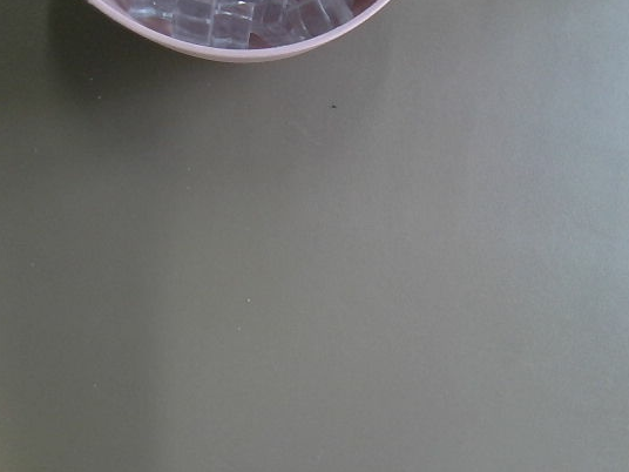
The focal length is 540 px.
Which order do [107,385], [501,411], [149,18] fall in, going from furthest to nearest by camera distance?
1. [501,411]
2. [107,385]
3. [149,18]

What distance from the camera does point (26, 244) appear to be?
32.7 cm

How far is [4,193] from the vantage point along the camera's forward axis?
0.32m

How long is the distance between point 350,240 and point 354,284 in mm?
29

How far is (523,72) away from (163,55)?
0.23 metres

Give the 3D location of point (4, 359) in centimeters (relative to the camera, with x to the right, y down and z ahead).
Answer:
(-19.0, 7.6, 32.9)

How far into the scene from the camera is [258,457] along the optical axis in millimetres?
352

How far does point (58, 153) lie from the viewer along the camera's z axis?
32.7cm

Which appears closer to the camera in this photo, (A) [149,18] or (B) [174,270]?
(A) [149,18]

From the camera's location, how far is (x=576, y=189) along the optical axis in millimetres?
369

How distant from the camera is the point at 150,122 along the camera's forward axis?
332 mm

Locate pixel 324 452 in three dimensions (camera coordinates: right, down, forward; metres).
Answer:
(0.007, 0.144, 0.357)

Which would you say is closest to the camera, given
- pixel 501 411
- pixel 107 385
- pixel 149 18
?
pixel 149 18

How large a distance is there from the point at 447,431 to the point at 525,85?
23.7cm

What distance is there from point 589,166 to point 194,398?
0.998 feet

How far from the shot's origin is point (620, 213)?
0.37 metres

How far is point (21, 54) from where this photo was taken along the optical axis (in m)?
0.32

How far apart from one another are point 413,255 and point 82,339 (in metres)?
0.22

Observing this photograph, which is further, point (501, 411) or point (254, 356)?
point (501, 411)

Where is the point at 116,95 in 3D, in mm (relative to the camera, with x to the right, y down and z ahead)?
(-120, -85, 329)

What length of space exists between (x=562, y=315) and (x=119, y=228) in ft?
0.98

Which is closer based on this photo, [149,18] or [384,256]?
[149,18]

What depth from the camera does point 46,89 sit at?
324 mm
